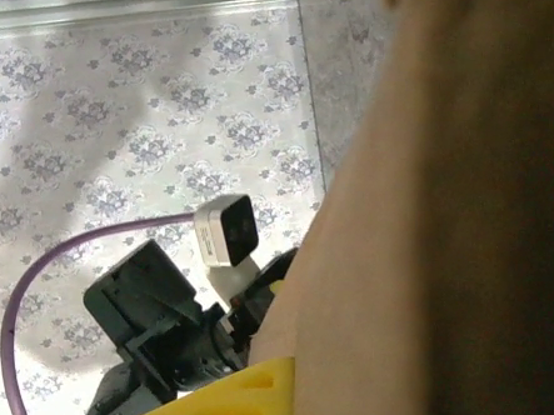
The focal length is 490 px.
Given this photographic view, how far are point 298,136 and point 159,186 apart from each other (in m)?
0.20

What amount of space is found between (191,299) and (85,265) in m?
0.33

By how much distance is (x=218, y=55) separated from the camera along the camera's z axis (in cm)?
64.5

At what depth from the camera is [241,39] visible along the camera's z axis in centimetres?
64.7

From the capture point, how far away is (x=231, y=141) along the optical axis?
0.67 metres

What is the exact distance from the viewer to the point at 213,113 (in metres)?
0.66

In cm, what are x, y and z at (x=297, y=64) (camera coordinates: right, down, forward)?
(2.8, -19.7, 66.6)

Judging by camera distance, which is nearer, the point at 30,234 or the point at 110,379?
the point at 110,379

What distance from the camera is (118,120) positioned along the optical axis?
0.64 metres

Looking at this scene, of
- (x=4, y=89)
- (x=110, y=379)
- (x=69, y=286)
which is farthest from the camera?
(x=69, y=286)

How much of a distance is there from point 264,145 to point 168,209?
0.515 ft

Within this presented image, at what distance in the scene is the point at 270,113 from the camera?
67.0cm

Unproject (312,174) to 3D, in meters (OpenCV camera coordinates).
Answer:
(0.050, -0.048, 0.695)

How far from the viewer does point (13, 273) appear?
2.111 feet

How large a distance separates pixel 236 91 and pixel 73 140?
220 millimetres

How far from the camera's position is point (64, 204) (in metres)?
0.64

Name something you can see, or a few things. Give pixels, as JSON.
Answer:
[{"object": "cardboard", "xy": [458, 266]}]
